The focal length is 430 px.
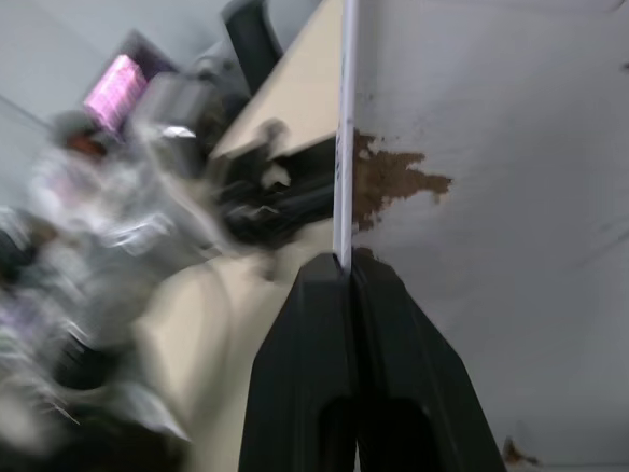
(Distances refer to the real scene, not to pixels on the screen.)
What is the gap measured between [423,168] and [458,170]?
0.033 feet

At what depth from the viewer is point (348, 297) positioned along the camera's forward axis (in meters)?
0.08

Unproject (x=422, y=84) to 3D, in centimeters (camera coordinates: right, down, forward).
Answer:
(3.1, -4.3, 12.0)

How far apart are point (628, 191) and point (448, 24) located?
0.232 feet

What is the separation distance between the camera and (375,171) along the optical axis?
0.11 meters

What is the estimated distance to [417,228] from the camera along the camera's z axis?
113 mm

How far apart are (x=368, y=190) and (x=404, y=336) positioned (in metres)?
0.05

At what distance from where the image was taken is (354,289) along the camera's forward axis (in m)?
0.08

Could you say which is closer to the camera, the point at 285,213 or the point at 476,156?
the point at 476,156

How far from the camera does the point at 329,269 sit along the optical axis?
0.08 m

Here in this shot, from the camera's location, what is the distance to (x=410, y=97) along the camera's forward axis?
119 mm

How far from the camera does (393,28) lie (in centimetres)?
12.1

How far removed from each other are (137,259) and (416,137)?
0.19 meters

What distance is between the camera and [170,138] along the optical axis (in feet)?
0.60

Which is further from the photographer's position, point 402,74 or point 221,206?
point 221,206

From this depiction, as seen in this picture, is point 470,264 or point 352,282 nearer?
point 352,282

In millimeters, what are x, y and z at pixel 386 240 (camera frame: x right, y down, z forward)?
(18, 1, 110)

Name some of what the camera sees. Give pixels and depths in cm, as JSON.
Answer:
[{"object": "lid", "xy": [480, 186], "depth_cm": 11.8}]
